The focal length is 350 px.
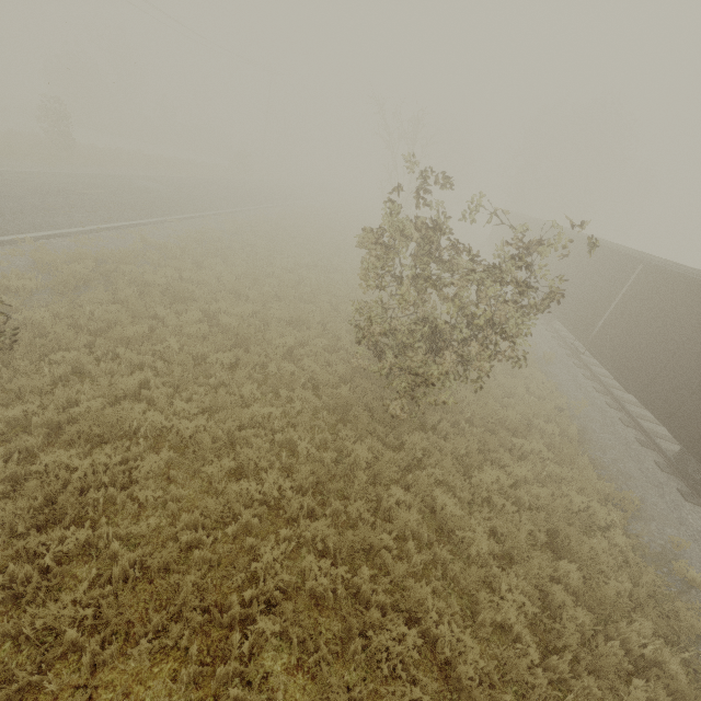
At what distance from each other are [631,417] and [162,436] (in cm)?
1428

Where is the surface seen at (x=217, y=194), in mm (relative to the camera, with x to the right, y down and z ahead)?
(-9623, -11286, 25344)

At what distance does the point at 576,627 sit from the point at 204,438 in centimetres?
715

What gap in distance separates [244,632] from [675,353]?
1249 cm

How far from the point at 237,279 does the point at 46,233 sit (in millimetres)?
6310

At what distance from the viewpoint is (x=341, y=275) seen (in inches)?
674

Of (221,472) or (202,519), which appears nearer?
(202,519)

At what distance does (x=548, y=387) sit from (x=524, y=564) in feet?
26.3

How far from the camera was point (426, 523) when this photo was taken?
6832 millimetres

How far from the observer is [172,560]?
4.73 m

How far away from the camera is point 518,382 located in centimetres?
1323

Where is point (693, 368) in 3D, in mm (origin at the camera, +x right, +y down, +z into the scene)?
(9146, 481, 9336)

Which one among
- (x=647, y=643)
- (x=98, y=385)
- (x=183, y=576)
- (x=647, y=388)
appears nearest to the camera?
(x=183, y=576)

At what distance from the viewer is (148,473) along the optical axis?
5.90m

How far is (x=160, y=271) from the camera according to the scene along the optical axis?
1137 centimetres

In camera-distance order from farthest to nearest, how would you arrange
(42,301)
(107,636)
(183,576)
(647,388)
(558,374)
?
1. (558,374)
2. (647,388)
3. (42,301)
4. (183,576)
5. (107,636)

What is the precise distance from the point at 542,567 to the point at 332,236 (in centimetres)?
2268

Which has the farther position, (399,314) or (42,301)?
(399,314)

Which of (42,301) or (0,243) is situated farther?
(0,243)

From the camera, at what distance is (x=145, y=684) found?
3.89 meters

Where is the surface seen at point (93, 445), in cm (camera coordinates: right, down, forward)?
(-449, 166, 613)
